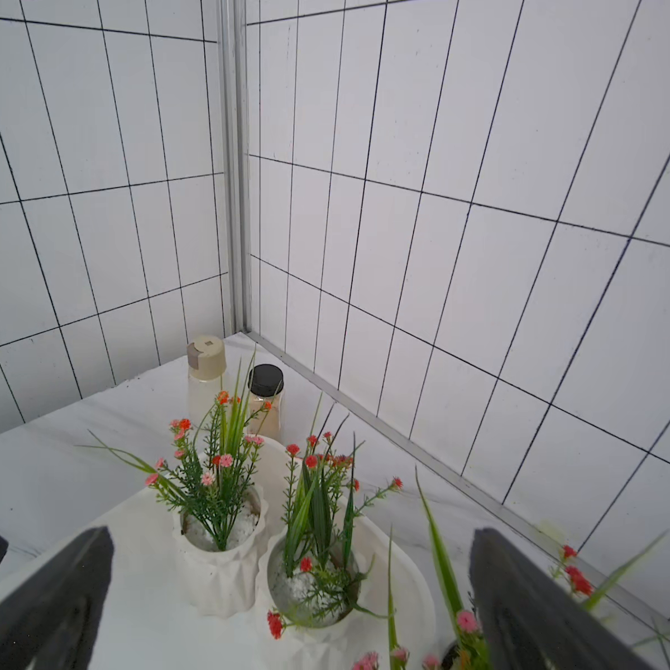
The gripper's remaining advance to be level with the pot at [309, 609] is 0.10 m.
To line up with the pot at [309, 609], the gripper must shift right.
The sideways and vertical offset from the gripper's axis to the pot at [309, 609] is 0.01 m right and 0.20 m down.
